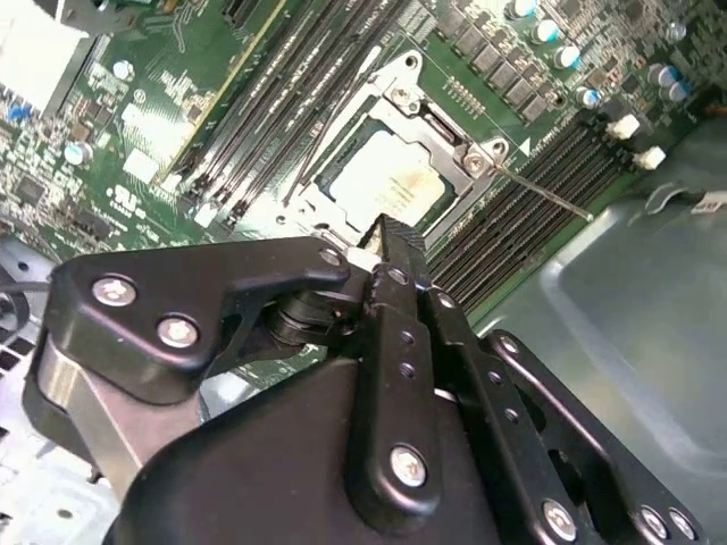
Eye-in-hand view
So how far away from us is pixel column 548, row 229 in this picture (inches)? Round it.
approx. 9 inches

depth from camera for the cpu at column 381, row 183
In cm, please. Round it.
approx. 21 centimetres

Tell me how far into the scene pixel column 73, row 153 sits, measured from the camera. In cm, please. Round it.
approx. 20 centimetres

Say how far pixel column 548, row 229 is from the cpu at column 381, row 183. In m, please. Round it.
approx. 0.09 metres

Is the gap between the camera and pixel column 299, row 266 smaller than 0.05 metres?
no

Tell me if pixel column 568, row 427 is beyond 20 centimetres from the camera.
no

